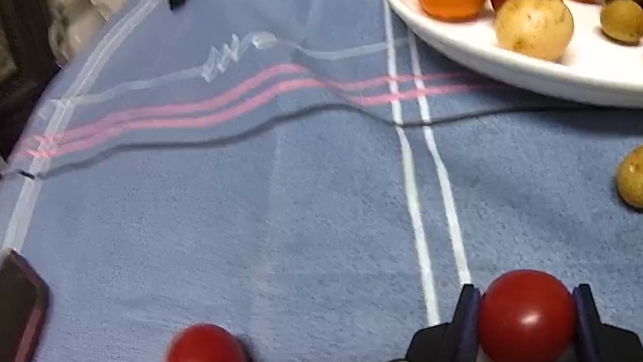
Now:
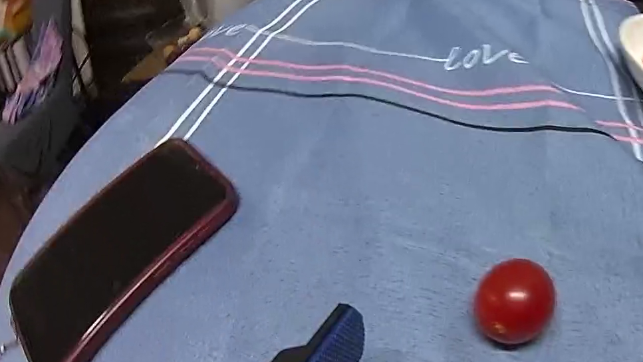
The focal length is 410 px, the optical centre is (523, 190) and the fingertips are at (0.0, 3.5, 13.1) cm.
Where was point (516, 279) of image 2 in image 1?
[191, 351]
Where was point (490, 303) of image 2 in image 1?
out of view
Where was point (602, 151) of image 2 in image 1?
[335, 133]
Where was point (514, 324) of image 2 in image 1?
out of view
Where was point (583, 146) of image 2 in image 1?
[314, 133]
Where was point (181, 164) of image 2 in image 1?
[10, 275]
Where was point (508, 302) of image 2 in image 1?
out of view
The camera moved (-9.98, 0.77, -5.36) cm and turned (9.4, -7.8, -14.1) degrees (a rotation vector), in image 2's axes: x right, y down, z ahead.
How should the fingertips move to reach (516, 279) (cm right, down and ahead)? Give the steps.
Same point in image 1: (191, 351)
Lens distortion: too large to triangulate
Depth ≈ 14.2 cm
Right of the camera = (x − centre x) × depth / focal length = (516 − 523) × 14.2 / 410 = -0.2 cm
Down from the camera = (y − centre y) × depth / focal length = (279 − 190) × 14.2 / 410 = 3.1 cm
Offset = (right, down, depth) − fingertips = (-0.2, 3.1, 14.2) − (0.0, 3.5, 13.1) = (-0.2, -0.4, 1.1) cm
Would closing now pinch that exact spot? maybe
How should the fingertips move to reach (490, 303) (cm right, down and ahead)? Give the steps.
Same point in image 1: out of view, so can't triangulate
Depth ≈ 13.8 cm
Right of the camera = (x − centre x) × depth / focal length = (490 − 523) × 13.8 / 410 = -1.1 cm
Down from the camera = (y − centre y) × depth / focal length = (303 − 190) × 13.8 / 410 = 3.8 cm
Offset = (right, down, depth) − fingertips = (-1.1, 3.8, 13.8) − (0.0, 3.5, 13.1) = (-1.1, 0.3, 0.7) cm
Would closing now pinch that exact spot? maybe
